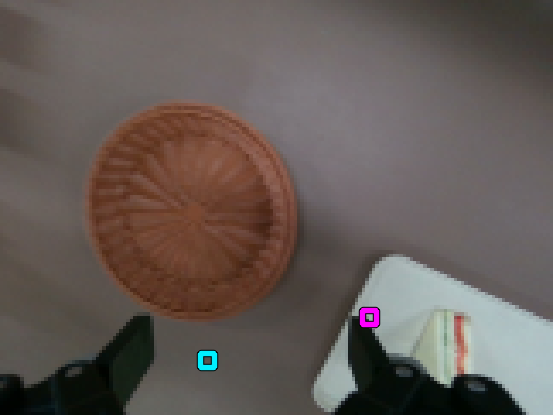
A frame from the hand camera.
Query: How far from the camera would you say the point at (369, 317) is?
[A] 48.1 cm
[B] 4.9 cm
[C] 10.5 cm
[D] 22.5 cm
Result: [A]
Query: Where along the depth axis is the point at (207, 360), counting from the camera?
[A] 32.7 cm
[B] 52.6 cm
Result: [B]
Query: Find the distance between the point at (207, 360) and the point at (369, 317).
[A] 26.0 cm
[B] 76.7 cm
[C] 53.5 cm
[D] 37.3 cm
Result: [A]
